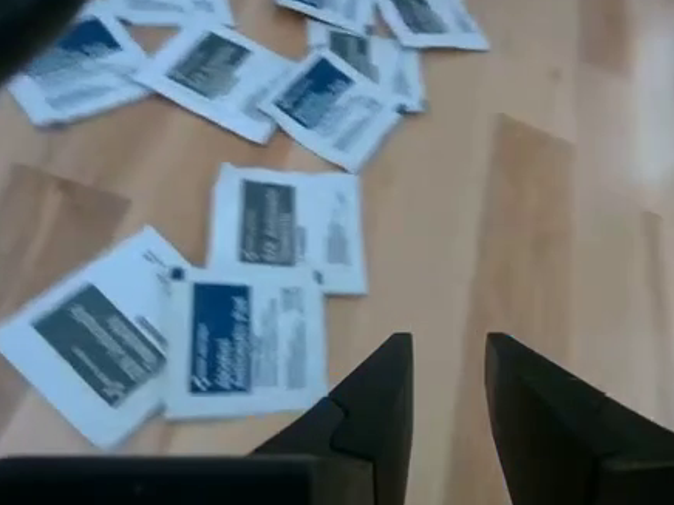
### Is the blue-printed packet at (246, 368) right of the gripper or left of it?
Left.

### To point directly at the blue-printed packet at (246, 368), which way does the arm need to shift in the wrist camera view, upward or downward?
Down.

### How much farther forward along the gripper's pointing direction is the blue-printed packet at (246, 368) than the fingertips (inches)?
Approximately 1.7 inches.

